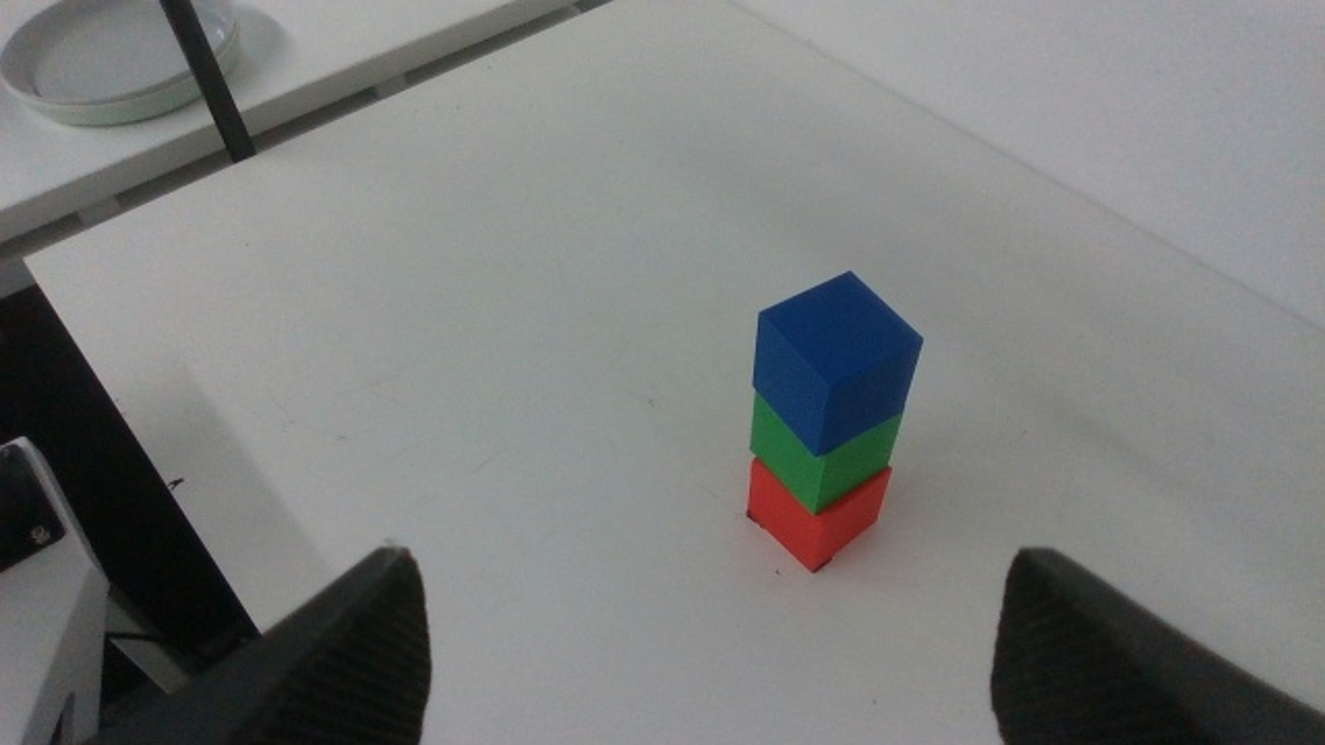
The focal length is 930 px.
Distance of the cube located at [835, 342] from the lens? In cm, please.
About 38.0 centimeters from the camera.
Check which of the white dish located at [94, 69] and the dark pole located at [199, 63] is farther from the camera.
The white dish.
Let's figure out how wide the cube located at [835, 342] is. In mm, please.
About 68 millimeters, judging by the image.
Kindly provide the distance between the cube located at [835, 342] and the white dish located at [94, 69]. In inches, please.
About 27.2 inches apart.
